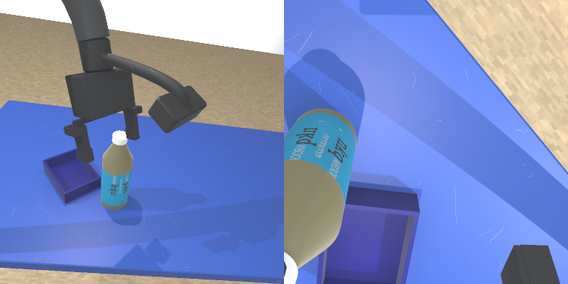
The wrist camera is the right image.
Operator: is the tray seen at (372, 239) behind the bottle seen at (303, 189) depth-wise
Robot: Yes.
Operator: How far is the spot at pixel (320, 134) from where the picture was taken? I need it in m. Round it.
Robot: 0.28 metres.
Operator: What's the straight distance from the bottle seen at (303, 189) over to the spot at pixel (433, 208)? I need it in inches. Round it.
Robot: 8 inches.
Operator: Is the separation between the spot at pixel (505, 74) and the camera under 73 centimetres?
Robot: No.
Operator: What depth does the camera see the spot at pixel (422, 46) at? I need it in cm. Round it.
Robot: 33 centimetres.
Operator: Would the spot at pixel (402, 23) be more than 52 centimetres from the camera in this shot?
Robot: No.
